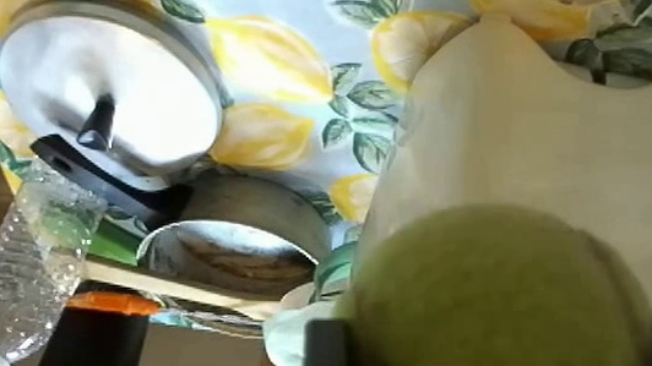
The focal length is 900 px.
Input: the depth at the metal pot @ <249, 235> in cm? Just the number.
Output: 73.7
